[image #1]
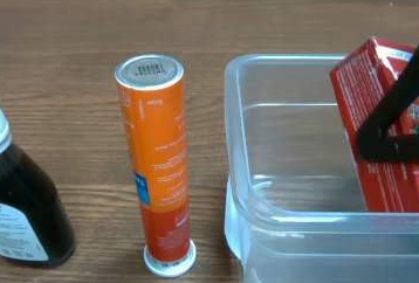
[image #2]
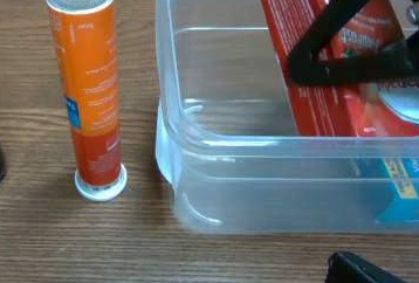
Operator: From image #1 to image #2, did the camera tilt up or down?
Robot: down
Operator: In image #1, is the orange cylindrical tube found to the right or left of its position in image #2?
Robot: right
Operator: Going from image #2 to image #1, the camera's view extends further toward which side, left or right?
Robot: left
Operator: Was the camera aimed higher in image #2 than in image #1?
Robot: no
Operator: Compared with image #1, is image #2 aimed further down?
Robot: yes
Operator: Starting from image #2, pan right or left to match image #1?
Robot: left
